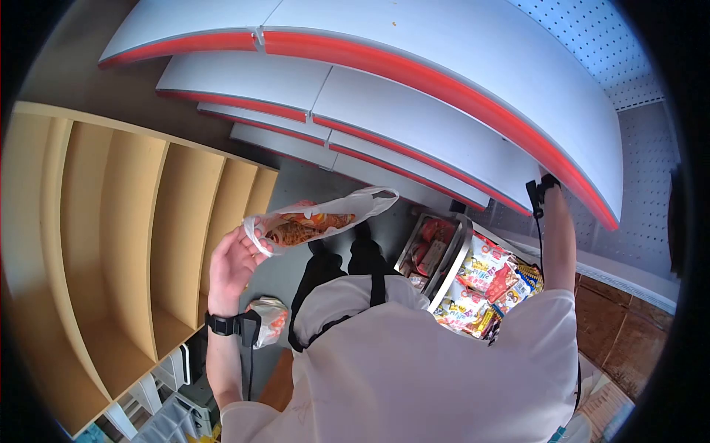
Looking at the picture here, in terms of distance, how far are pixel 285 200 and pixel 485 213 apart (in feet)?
3.994

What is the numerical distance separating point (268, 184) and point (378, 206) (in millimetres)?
870

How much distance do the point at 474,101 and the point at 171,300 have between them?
1.233m

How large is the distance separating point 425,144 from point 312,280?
0.547 metres

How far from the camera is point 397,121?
20.49 inches

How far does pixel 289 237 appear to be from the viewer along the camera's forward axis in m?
0.868

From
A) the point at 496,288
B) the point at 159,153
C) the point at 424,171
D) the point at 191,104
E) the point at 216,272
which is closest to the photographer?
the point at 216,272

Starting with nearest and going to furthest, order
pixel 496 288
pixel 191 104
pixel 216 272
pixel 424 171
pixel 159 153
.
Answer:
pixel 216 272
pixel 159 153
pixel 496 288
pixel 424 171
pixel 191 104

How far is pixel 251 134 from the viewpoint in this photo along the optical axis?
1260 mm

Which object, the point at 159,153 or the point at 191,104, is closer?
the point at 159,153

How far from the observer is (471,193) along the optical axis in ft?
2.545

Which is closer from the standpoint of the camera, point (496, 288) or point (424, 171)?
point (496, 288)

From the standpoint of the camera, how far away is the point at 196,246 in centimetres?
79.4

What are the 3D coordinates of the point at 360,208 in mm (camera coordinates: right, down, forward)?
(76, -51, 880)

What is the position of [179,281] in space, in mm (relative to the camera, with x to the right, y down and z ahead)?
(-710, 266, 792)

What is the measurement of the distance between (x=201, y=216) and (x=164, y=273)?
355 mm

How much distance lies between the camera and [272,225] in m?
0.872

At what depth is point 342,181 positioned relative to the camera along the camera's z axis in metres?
1.433

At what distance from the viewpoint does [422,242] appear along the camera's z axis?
114.8 centimetres

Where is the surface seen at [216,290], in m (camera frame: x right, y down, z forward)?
(-0.205, 0.114, 0.325)

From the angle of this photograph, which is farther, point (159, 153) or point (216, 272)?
point (159, 153)

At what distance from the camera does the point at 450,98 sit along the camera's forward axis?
21.3 centimetres

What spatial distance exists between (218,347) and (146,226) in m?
0.427
